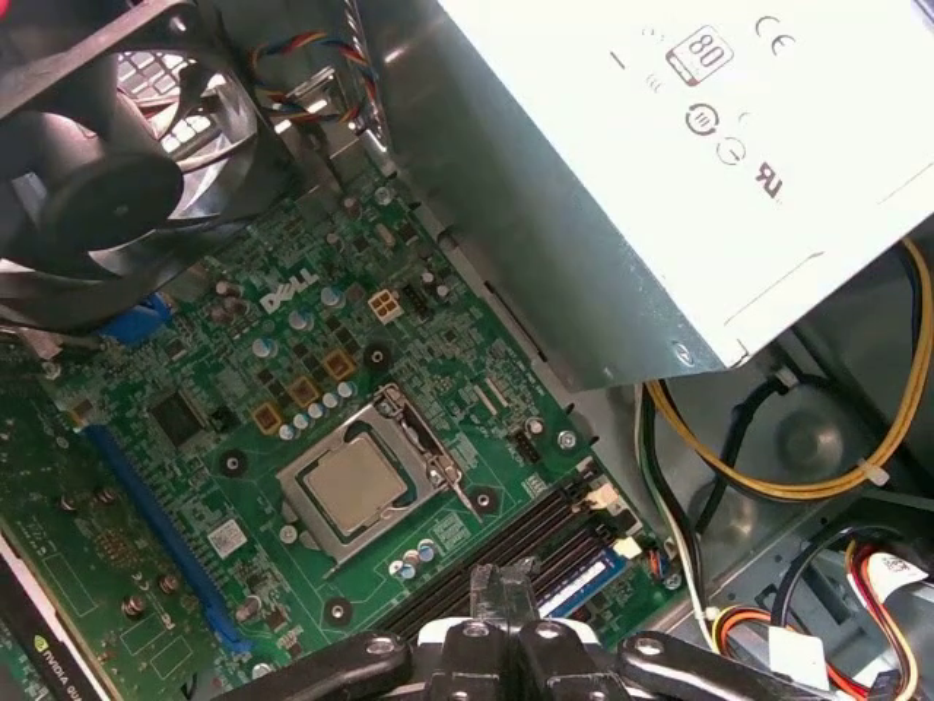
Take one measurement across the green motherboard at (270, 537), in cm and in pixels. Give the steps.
Real span ≈ 17.9 cm
Edges: (88, 657), (530, 368)
Span in the image = sqrt((530 - 88)^2 + (657 - 368)^2) = 528 px
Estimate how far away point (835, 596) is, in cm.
24.6
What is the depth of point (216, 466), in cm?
24.0
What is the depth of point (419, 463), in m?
0.240
